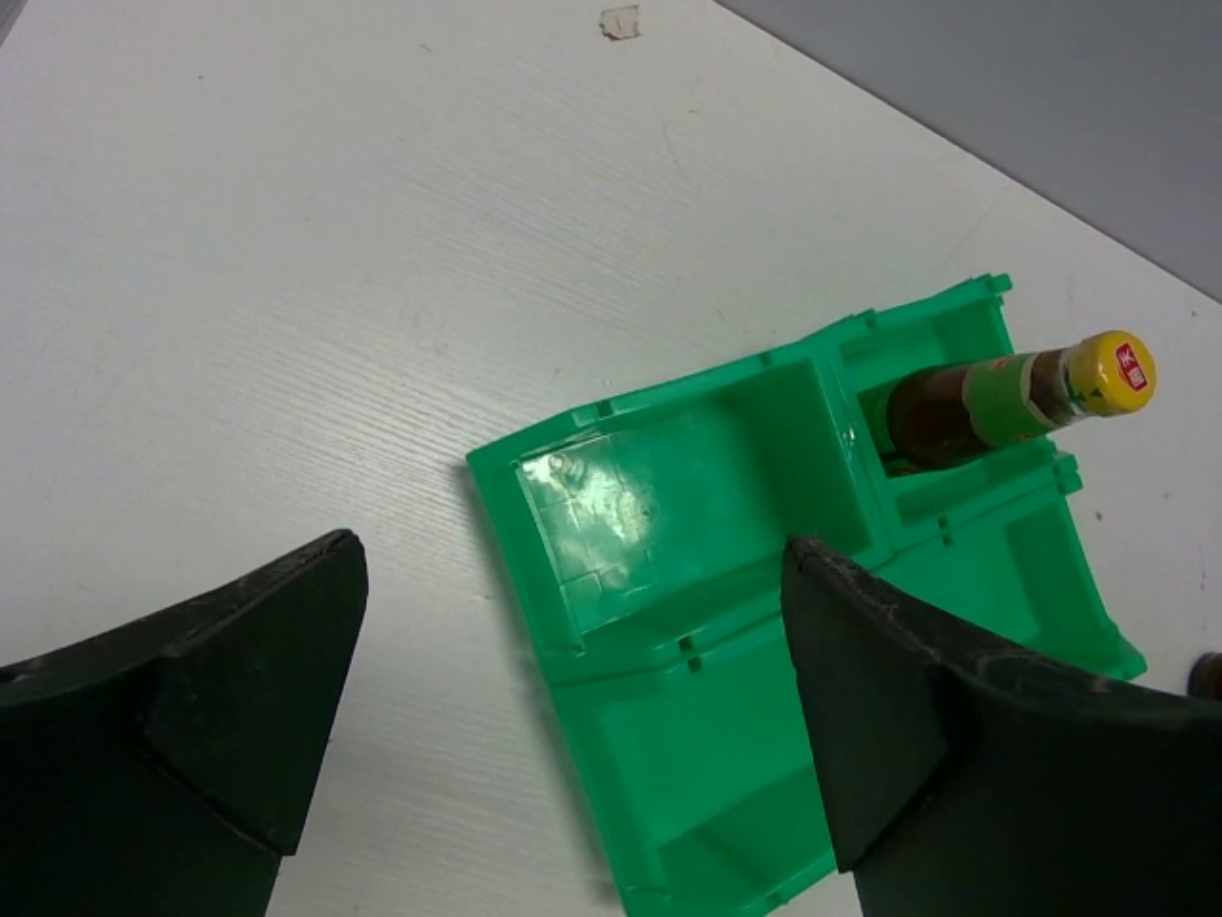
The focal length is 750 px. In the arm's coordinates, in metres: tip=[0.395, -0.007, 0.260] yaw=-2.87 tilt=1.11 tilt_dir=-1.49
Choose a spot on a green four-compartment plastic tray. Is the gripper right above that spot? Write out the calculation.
Green four-compartment plastic tray: pixel (642, 507)
Spot straight below the gripper: (417, 584)
Offset right in the image ≈ 0.120 m
Offset up in the image ≈ 0.044 m
Image right, in the arm's axes = (cos(yaw), sin(yaw)) = (cos(-2.87), sin(-2.87)) = (-0.963, -0.268)
Image up, in the arm's axes = (-sin(yaw), cos(yaw)) = (0.268, -0.963)
Move = offset right × image right + offset up × image up = 0.120 × (-0.963, -0.268) + 0.044 × (0.268, -0.963) = (-0.104, -0.075) m
Goal = tip + move = (0.395, -0.007) + (-0.104, -0.075) = (0.291, -0.082) m
Distance to move = √((-0.104)² + (-0.075)²) = 0.128 m
Lined up (within 0.02 m)? 0.128 ≥ 0.02, so no
